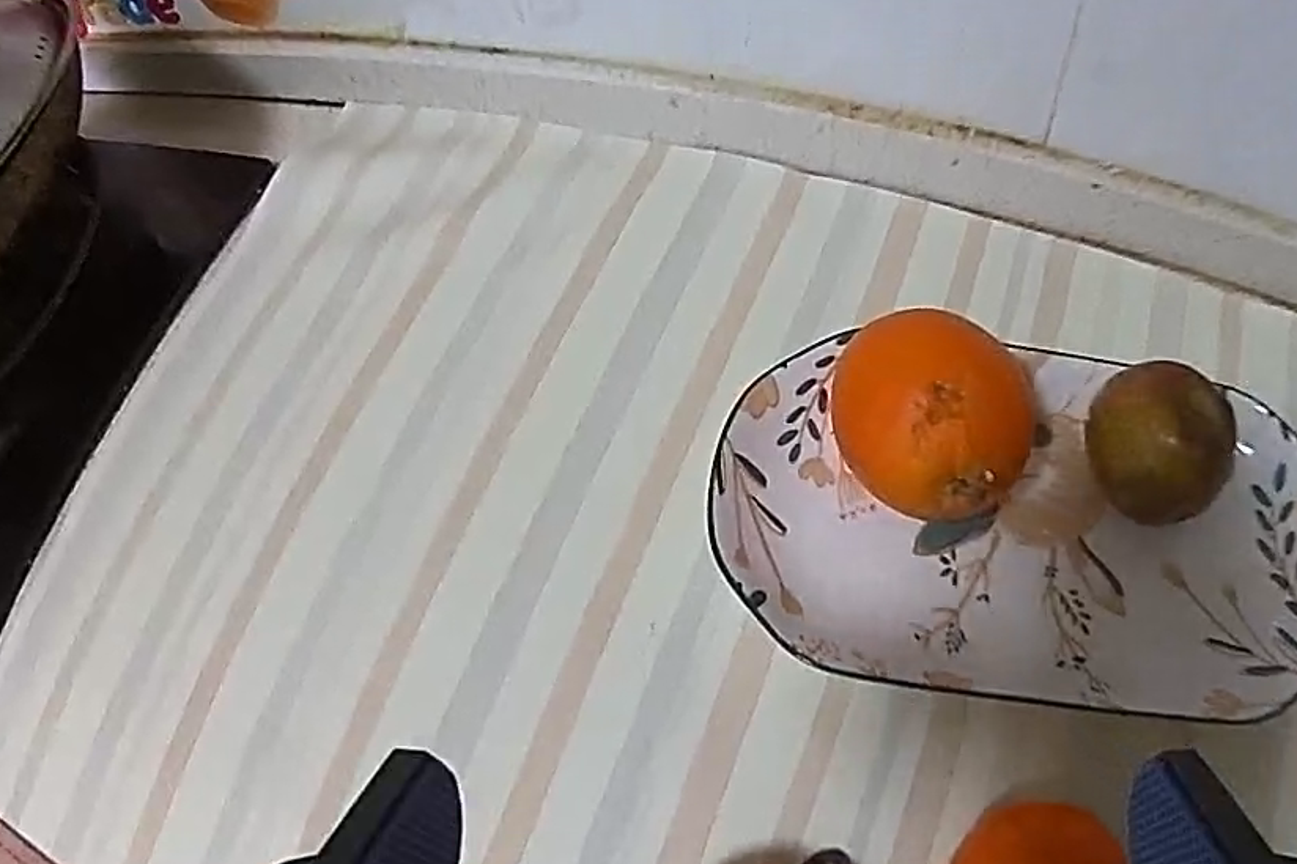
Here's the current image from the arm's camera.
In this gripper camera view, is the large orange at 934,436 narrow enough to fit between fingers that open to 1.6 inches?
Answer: Nope
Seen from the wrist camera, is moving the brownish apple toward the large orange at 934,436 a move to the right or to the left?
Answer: Left
